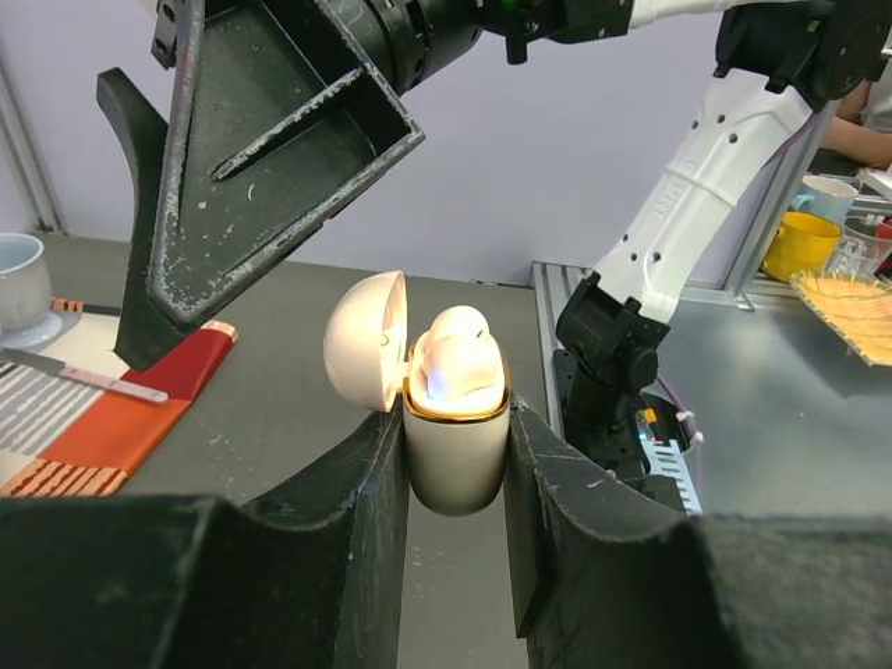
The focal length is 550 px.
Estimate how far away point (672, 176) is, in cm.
43.1
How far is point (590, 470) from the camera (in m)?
0.093
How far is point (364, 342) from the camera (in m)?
0.104
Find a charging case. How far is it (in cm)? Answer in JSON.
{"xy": [456, 439], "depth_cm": 10.5}
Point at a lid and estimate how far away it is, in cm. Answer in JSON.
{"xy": [364, 344], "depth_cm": 10.4}
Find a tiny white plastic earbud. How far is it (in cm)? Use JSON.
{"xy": [460, 365], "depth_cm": 10.8}
